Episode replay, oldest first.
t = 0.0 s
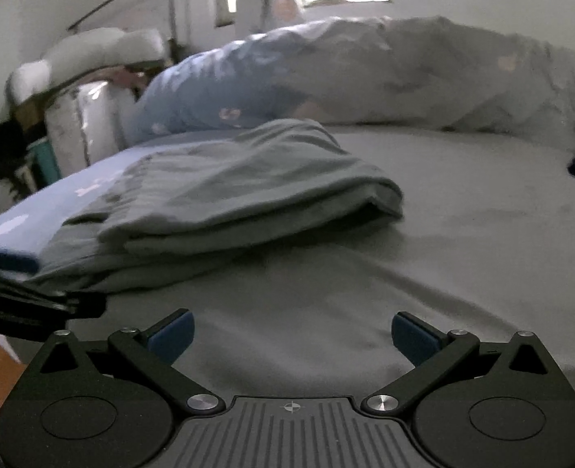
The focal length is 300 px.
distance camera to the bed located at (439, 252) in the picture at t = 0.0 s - 21 centimeters.
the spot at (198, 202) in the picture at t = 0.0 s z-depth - 22 centimeters.
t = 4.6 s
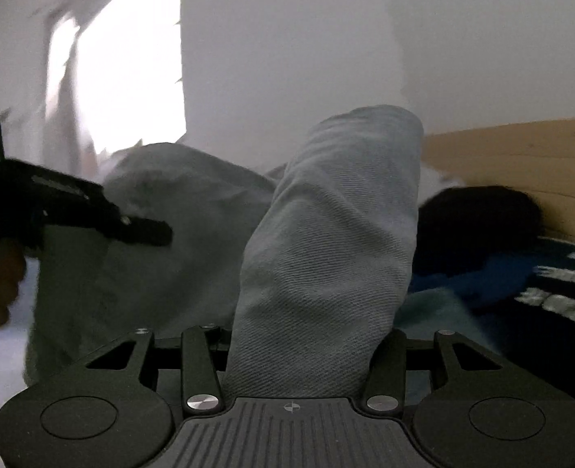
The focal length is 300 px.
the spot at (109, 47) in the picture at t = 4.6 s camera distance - 117 centimeters.
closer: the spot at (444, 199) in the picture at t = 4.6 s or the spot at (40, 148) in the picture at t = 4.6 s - The spot at (444, 199) in the picture at t = 4.6 s.
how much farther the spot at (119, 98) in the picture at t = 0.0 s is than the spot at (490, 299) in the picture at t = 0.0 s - 86 centimeters.
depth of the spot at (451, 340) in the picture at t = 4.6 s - 8 centimeters.
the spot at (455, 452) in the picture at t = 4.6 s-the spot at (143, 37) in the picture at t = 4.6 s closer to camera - The spot at (455, 452) in the picture at t = 4.6 s.
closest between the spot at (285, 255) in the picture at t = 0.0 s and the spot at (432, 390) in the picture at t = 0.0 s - The spot at (432, 390) in the picture at t = 0.0 s.
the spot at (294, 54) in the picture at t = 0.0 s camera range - 69 centimeters.
